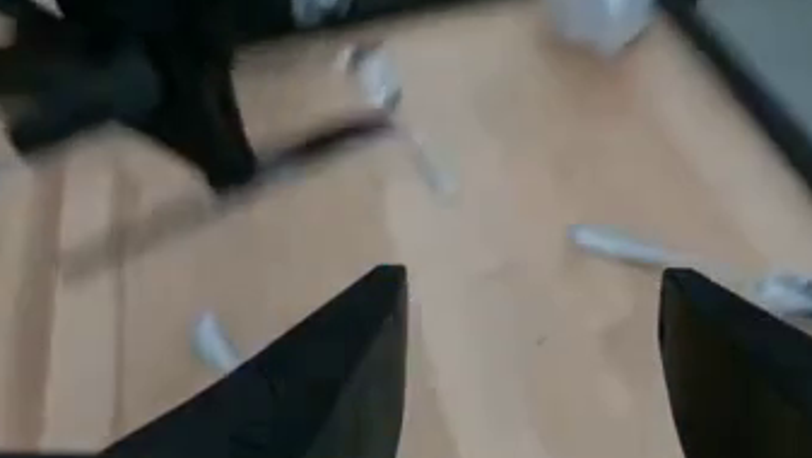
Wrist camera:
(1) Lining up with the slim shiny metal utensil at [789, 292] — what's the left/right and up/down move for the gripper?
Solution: right 0.194 m; down 0.194 m
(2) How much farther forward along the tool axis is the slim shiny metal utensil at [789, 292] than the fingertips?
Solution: 0.333 m
